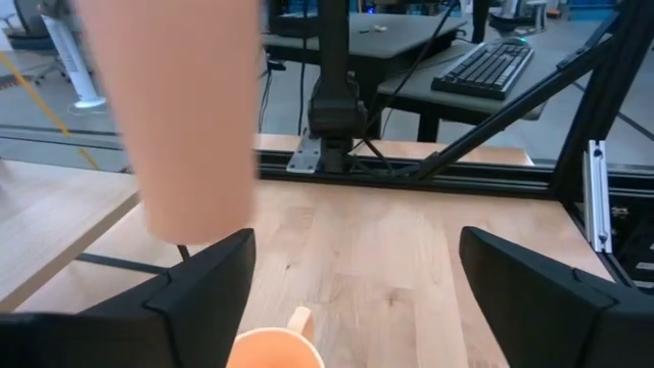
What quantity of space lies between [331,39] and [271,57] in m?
0.651

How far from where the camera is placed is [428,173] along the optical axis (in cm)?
53.8

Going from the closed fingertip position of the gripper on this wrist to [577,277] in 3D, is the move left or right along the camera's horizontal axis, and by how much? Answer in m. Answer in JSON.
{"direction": "right", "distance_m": 0.043}

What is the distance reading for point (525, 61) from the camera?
2.781 feet

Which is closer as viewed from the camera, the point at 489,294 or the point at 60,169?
the point at 489,294

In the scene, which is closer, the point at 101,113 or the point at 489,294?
the point at 489,294

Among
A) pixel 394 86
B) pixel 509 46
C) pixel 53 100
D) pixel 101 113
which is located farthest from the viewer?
pixel 53 100

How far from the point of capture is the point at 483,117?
684mm

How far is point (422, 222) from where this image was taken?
0.479 m

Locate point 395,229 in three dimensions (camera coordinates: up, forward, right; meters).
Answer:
(-0.059, 0.468, 0.093)

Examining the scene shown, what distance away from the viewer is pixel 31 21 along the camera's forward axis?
12.531 feet

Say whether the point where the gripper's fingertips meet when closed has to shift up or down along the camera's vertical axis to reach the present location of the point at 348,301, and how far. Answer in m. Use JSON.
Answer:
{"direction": "down", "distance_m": 0.109}

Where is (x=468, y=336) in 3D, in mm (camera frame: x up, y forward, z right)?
(-151, 331, 140)

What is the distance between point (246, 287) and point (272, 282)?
311mm

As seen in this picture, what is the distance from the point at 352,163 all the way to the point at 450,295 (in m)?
0.283

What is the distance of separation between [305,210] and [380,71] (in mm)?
442

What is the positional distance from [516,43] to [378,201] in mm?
842

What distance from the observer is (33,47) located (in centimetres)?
396.0

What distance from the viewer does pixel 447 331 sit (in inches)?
13.23

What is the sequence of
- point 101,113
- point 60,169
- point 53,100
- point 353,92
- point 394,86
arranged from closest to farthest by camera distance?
1. point 60,169
2. point 353,92
3. point 394,86
4. point 101,113
5. point 53,100

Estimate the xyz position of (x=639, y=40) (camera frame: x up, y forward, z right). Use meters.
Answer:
(0.169, 0.377, 0.355)

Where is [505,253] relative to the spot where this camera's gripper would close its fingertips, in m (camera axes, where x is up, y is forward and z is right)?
(0.002, -0.025, 0.035)

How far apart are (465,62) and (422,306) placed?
68.3cm

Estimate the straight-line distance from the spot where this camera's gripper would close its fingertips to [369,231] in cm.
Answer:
36.1

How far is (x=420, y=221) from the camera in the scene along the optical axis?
48.1 centimetres

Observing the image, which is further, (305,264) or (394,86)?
(394,86)

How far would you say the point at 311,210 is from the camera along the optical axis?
50.9cm
